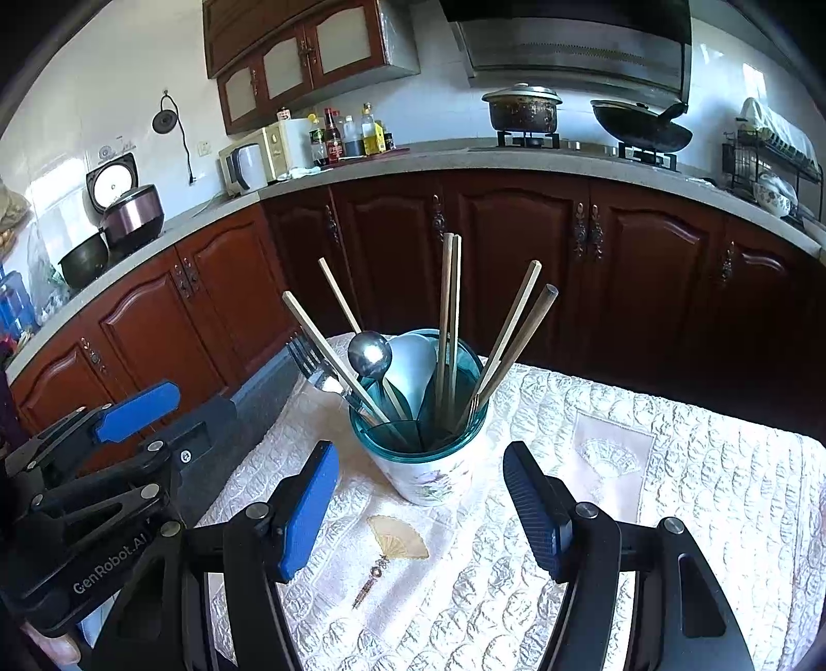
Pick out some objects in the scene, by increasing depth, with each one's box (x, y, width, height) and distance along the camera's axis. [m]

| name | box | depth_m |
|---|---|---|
| wooden chopstick | [479, 284, 80, 124] | 0.165 |
| wooden chopstick | [458, 260, 84, 165] | 0.187 |
| metal fork | [287, 332, 89, 93] | 0.216 |
| white floral cup | [350, 329, 138, 177] | 0.254 |
| wooden chopstick | [434, 233, 20, 192] | 0.262 |
| metal spoon | [347, 331, 60, 89] | 0.279 |
| white spoon | [385, 333, 52, 86] | 0.305 |
| brown cooking pot | [482, 83, 80, 51] | 0.647 |
| glass sauce bottle | [325, 107, 19, 57] | 1.060 |

